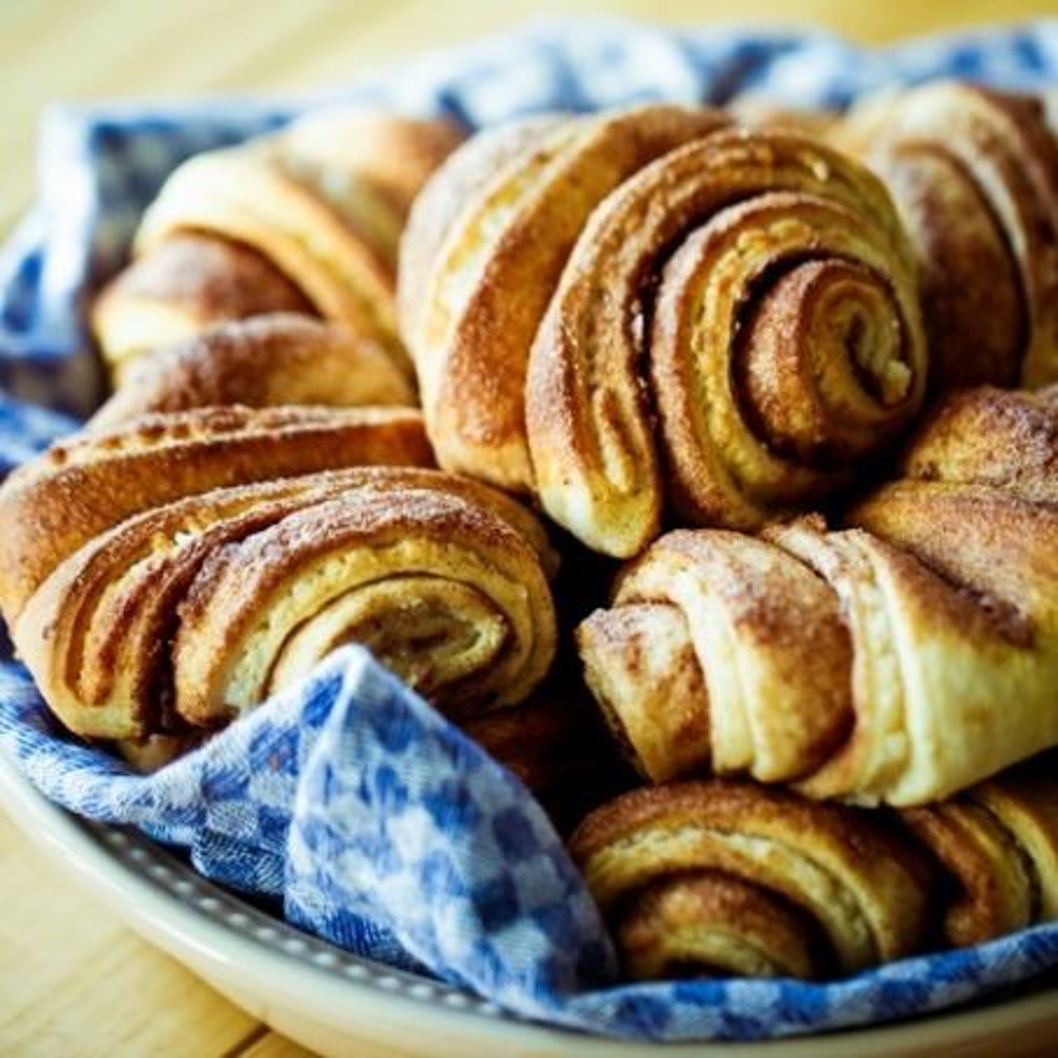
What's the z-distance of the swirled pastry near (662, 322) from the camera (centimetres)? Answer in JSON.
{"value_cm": 41}

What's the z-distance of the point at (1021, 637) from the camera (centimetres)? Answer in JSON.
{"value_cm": 37}

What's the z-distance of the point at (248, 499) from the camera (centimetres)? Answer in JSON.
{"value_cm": 40}

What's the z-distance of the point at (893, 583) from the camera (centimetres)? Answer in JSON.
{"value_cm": 37}

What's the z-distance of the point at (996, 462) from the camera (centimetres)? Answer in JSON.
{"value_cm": 41}

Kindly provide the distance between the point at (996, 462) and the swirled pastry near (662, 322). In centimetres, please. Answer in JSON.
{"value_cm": 6}

